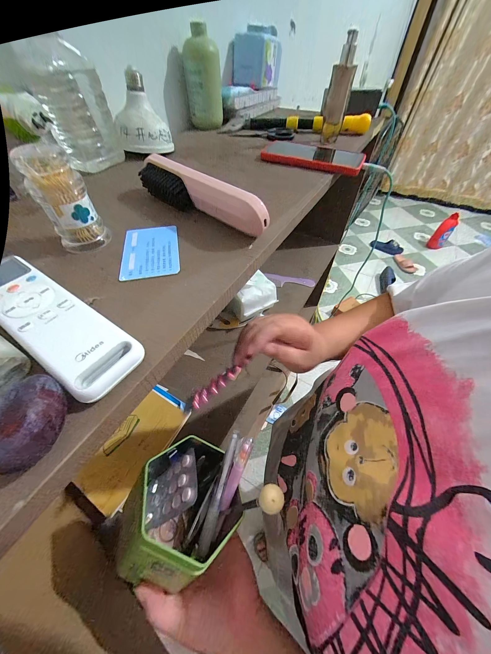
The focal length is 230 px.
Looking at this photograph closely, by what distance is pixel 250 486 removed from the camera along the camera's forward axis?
1.080 meters

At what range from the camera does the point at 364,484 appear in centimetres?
15.8

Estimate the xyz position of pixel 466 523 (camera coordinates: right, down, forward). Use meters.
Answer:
(0.117, 0.104, 0.119)

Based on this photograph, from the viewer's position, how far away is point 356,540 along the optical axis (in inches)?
5.87

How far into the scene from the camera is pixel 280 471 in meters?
0.267

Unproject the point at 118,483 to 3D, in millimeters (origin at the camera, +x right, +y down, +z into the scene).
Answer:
(-216, 265, 381)

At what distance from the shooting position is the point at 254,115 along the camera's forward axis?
607 millimetres

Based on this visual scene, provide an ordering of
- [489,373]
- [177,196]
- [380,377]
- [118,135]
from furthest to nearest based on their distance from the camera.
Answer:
[118,135], [177,196], [380,377], [489,373]

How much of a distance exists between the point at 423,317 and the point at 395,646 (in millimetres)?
209

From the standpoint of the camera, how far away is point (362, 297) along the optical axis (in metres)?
1.792

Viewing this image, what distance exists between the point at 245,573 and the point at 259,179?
0.550 metres

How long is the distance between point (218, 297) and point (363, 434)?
16.5cm

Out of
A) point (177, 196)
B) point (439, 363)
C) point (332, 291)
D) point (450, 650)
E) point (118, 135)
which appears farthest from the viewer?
point (332, 291)

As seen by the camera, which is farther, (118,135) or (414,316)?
(118,135)

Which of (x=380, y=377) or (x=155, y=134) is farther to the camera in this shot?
(x=155, y=134)

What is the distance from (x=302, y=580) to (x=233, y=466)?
96 mm

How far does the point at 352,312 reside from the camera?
1.148 ft

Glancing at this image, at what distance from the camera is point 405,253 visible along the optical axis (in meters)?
2.189

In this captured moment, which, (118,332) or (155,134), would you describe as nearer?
(118,332)

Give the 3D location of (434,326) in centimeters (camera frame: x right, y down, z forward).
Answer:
(15.7, 0.0, 18.8)

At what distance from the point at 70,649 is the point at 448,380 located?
394 millimetres

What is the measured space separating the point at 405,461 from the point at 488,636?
72 millimetres

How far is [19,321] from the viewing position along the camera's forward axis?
153 mm
